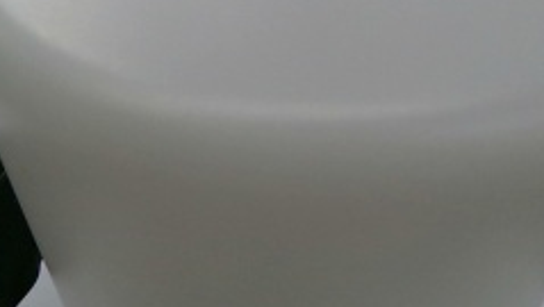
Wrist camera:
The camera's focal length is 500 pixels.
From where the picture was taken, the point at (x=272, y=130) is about 42 mm away.
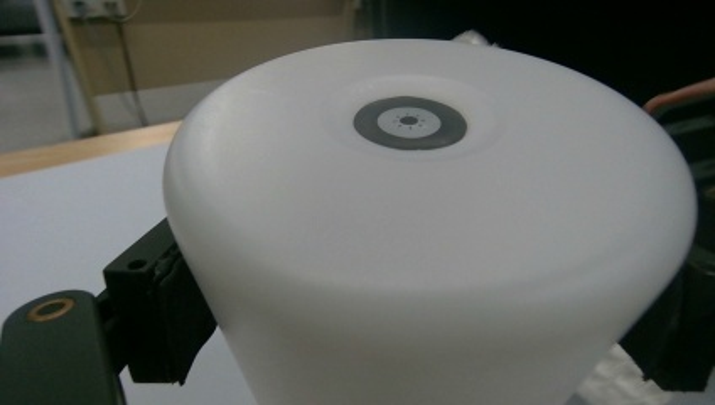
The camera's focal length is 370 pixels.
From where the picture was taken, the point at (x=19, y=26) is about 2445 mm away.
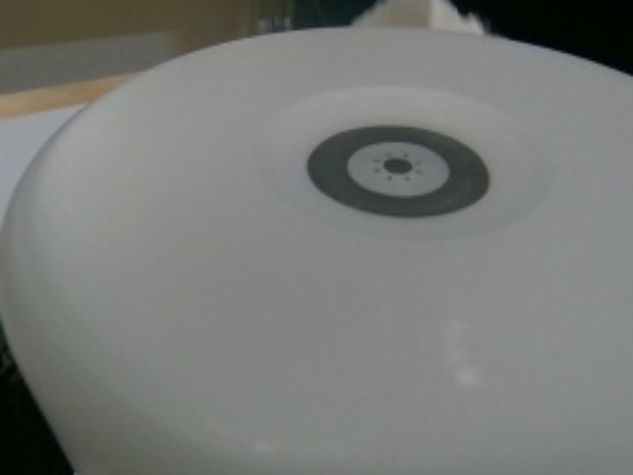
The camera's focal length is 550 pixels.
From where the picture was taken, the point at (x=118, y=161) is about 75 mm away.
